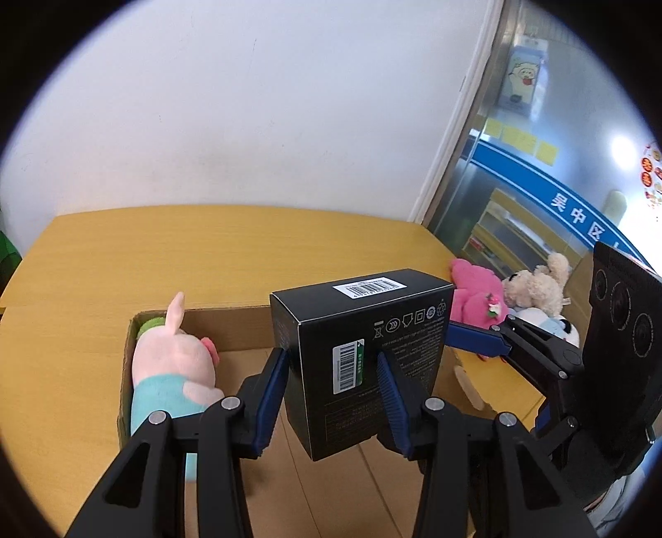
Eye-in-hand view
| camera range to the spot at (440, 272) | 70 cm |
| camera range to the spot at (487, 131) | 69 cm |
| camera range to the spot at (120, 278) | 35 cm |
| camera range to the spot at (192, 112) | 45 cm |
